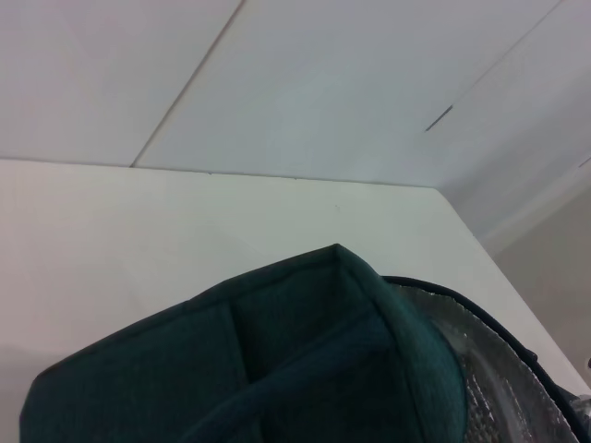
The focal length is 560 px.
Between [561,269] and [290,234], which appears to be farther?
[561,269]

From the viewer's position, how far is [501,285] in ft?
2.725

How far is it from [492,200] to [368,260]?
0.592 metres

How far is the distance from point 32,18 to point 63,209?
13.9 centimetres

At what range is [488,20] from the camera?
54.8cm

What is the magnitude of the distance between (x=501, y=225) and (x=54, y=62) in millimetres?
1196

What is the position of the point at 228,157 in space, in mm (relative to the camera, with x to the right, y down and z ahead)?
(-59, -64, 537)

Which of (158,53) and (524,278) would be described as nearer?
(158,53)

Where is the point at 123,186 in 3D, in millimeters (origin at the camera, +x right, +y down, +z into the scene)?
(-136, -30, 461)

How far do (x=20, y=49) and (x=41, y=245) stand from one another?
12.6 cm

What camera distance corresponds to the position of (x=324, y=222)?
2.056 ft

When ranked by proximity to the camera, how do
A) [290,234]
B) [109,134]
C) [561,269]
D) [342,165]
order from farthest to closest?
[561,269], [342,165], [290,234], [109,134]

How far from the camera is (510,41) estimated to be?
0.602m

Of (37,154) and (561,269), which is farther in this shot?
(561,269)

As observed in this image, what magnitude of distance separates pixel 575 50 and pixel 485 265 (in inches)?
12.42

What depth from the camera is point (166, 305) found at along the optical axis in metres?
0.415

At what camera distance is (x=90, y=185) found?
1.440ft

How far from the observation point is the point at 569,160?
3.727 ft

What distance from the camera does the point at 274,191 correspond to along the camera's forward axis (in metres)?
0.599

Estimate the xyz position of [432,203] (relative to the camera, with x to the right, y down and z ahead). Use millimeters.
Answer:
(219, -32, 865)

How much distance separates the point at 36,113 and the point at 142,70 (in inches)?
3.00

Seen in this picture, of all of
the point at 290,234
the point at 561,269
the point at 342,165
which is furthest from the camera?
the point at 561,269

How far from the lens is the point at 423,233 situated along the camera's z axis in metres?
0.775
